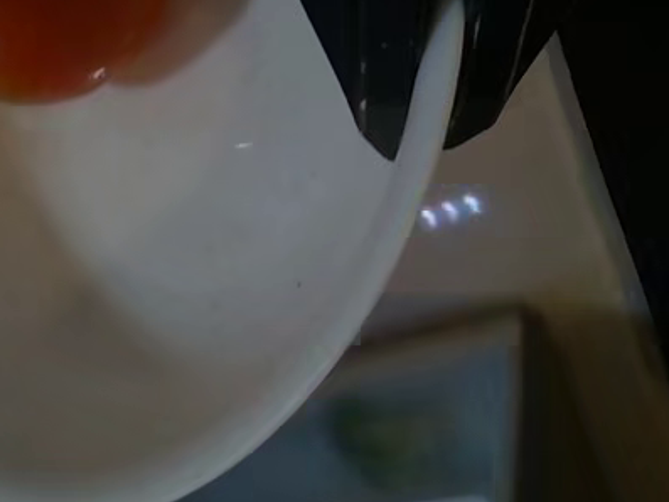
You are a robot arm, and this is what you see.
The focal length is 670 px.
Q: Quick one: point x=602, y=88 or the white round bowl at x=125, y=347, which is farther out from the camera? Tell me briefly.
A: That's point x=602, y=88.
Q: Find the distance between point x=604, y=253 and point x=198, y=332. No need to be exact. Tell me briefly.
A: Somewhere around 0.59 m.
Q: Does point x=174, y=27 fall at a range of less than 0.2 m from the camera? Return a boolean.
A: True
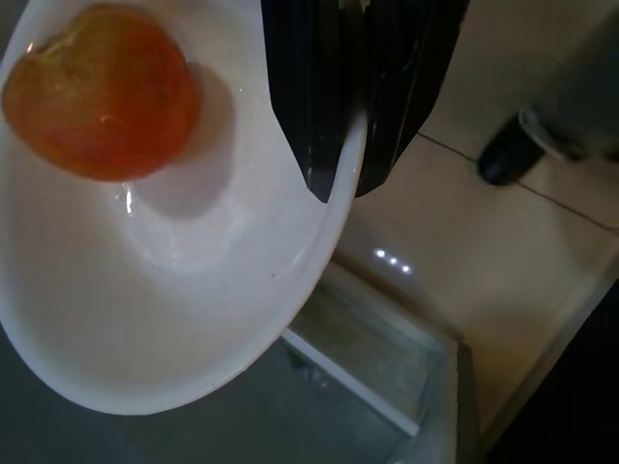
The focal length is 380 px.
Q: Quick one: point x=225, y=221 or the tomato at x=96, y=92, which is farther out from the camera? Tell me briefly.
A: That's point x=225, y=221.
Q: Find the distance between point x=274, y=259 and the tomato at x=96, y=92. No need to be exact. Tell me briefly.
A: Somewhere around 0.07 m.
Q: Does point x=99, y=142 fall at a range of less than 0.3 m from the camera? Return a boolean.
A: True
